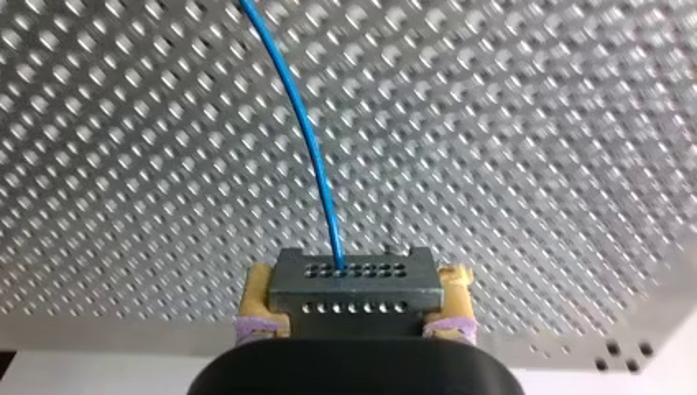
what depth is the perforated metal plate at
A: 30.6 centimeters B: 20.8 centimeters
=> A: 30.6 centimeters
